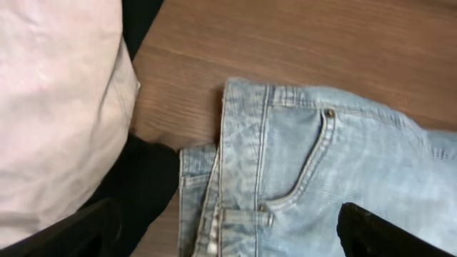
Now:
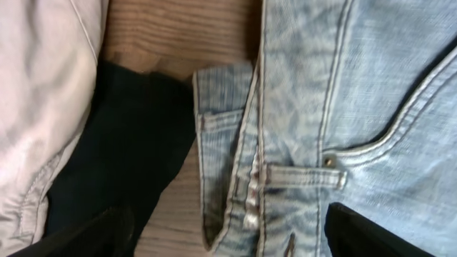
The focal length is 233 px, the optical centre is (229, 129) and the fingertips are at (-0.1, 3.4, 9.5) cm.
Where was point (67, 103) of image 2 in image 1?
[105, 156]
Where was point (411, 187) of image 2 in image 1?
[309, 225]
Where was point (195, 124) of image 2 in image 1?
[179, 181]
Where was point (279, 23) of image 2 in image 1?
[229, 129]
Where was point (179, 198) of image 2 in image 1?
[162, 232]
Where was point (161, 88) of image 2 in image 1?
[160, 153]
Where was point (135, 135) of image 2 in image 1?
[139, 183]
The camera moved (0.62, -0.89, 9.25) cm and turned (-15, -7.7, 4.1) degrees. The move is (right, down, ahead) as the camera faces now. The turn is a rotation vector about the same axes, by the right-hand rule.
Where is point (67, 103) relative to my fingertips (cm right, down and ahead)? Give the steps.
Match in image 1: (105, 156)
Lens distortion: small
Without the rotation = (105, 156) rotated by (15, 7.7, -4.1) degrees = (143, 102)
Disparity in x = 143 - 67 = 76 px
Pixels from centre = 143 - 229 = -86 px
Depth = (focal length × move right - pixels from centre × move ahead) / disparity = (233 × 0.62 - (-86) × 9.25) / 76 = (144.46 - (-795.5)) / 76 = 939.96 / 76 = 12.4 cm
Right of the camera ≈ -8.8 cm
Down from the camera ≈ -1.4 cm
From the fingertips = (right, down, depth) - fingertips = (-8.8, -1.4, 12.4) - (-0.1, 3.4, 9.5) = (-8.7, -4.8, 2.9) cm
Would closing now pinch that exact spot? no
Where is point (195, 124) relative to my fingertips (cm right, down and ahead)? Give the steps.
Match in image 1: (179, 181)
Lens distortion: small
Without the rotation = (179, 181) rotated by (15, 7.7, -4.1) degrees = (213, 121)
Disparity in x = 213 - 195 = 18 px
Pixels from centre = 213 - 229 = -16 px
Depth = (focal length × move right - pixels from centre × move ahead) / disparity = (233 × 0.62 - (-16) × 9.25) / 18 = (144.46 - (-148)) / 18 = 292.46 / 18 = 16.2 cm
Right of the camera = (x - centre x) × depth / focal length = (195 - 229) × 16.2 / 233 = -2.4 cm
Down from the camera = (y - centre y) × depth / focal length = (124 - 129) × 16.2 / 233 = -0.3 cm
From the fingertips = (right, down, depth) - fingertips = (-2.4, -0.3, 16.2) - (-0.1, 3.4, 9.5) = (-2.3, -3.7, 6.7) cm
Would closing now pinch that exact spot? no
